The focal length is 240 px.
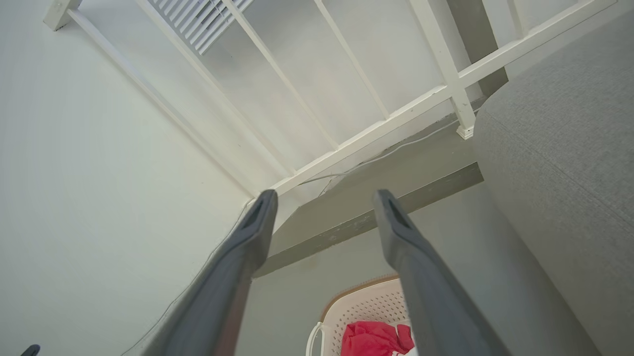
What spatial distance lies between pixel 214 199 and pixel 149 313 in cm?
47.8

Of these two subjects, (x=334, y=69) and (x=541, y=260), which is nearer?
(x=541, y=260)

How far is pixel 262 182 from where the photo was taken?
1062 mm

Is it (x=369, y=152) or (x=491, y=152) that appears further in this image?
(x=369, y=152)

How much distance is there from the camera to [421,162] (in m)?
0.82

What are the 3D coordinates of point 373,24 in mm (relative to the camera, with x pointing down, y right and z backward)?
(-546, 203, -856)

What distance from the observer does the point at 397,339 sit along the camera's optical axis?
0.49 metres

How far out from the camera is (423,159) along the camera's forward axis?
83.0 cm

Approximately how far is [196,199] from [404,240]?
3.245 ft

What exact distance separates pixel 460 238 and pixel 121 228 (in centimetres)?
106.2

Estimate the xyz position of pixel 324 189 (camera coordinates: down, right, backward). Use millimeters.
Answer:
(56, 37, -1149)

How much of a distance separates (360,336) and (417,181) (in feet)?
1.56

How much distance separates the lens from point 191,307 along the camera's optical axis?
0.06m

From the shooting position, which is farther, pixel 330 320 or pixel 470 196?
pixel 470 196

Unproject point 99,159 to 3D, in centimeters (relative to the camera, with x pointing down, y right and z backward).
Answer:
(-5.9, -71.4, -77.8)

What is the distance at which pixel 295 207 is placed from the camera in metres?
1.15

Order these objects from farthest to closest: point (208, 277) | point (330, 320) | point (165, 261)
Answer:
point (165, 261) > point (330, 320) > point (208, 277)

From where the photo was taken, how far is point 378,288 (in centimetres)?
50.4

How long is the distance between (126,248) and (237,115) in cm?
61.1

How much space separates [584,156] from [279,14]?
0.94 metres

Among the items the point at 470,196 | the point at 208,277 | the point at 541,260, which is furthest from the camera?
the point at 470,196

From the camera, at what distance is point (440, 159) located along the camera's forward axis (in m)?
0.77

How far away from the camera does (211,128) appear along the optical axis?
0.94 m
